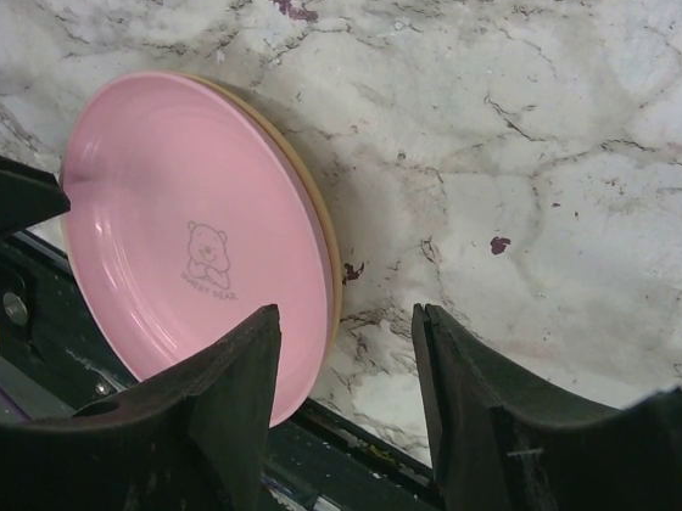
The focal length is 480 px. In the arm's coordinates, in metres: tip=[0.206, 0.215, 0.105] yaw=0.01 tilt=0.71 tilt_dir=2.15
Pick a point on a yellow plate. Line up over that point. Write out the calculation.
Yellow plate: pixel (298, 164)
Spot straight below the gripper: (439, 242)
Gap right in the picture ~ -0.059 m
Gap up in the picture ~ 0.039 m
Picture right, in the arm's axes = (cos(yaw), sin(yaw)) = (cos(0.01), sin(0.01)) = (1.000, 0.010)
Picture up, in the arm's axes = (-sin(yaw), cos(yaw)) = (-0.010, 1.000)
Move = gap right * picture right + gap up * picture up = -0.059 * (1.000, 0.010) + 0.039 * (-0.010, 1.000) = (-0.059, 0.038) m
New position = tip + move = (0.206, 0.215) + (-0.059, 0.038) = (0.147, 0.253) m
Distance to move = sqrt((-0.059)**2 + 0.038**2) = 0.070 m
Lined up already (within 0.02 m)? 0.070 >= 0.02, so no
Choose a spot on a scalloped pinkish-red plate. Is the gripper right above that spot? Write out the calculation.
Scalloped pinkish-red plate: pixel (193, 230)
Spot straight below the gripper: (439, 242)
Gap right in the picture ~ -0.143 m
Gap up in the picture ~ -0.003 m
Picture right, in the arm's axes = (cos(yaw), sin(yaw)) = (cos(0.01), sin(0.01)) = (1.000, 0.010)
Picture up, in the arm's axes = (-sin(yaw), cos(yaw)) = (-0.010, 1.000)
Move = gap right * picture right + gap up * picture up = -0.143 * (1.000, 0.010) + (-0.003) * (-0.010, 1.000) = (-0.143, -0.004) m
New position = tip + move = (0.206, 0.215) + (-0.143, -0.004) = (0.063, 0.211) m
Distance to move = sqrt((-0.143)**2 + (-0.004)**2) = 0.143 m
Lined up (within 0.02 m)? 0.143 >= 0.02, so no
